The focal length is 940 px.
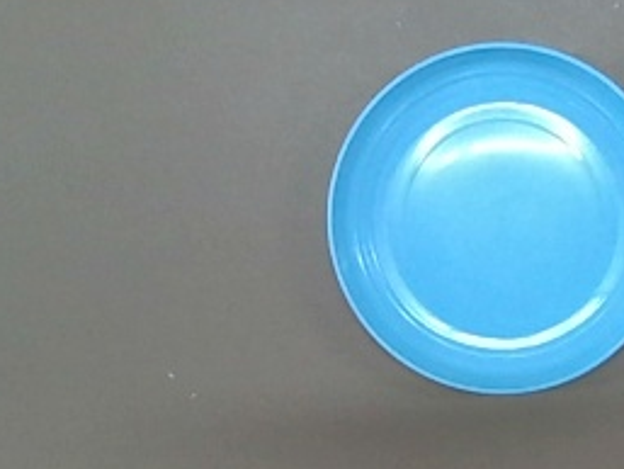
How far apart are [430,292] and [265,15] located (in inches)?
7.30

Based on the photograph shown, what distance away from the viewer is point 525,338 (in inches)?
21.23

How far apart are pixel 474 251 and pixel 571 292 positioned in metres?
0.062

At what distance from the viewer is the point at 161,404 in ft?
1.951

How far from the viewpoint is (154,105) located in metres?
0.587

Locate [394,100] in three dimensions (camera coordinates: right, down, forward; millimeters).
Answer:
(48, -75, 542)

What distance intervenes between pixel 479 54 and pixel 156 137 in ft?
0.643

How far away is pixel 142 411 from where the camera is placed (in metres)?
0.598

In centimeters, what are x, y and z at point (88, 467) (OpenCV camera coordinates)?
(-13.6, 14.5, 60.6)

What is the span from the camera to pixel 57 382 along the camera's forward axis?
608 mm

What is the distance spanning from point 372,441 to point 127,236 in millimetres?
190

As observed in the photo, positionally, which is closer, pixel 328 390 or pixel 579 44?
pixel 579 44

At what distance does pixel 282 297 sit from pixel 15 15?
0.223m

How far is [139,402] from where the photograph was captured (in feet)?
1.961

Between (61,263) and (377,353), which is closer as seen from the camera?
(377,353)

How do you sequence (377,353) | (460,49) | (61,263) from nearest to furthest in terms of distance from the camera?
(460,49)
(377,353)
(61,263)

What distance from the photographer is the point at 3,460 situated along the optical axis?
2.024 ft

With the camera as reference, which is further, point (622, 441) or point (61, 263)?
point (61, 263)

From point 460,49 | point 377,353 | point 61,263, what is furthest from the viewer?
point 61,263

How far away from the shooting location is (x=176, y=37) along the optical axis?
58.3 centimetres

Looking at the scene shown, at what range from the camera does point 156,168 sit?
589mm

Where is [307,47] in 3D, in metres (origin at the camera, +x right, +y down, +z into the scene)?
(0.000, -0.107, 0.568)

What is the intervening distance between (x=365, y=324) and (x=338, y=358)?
41 millimetres
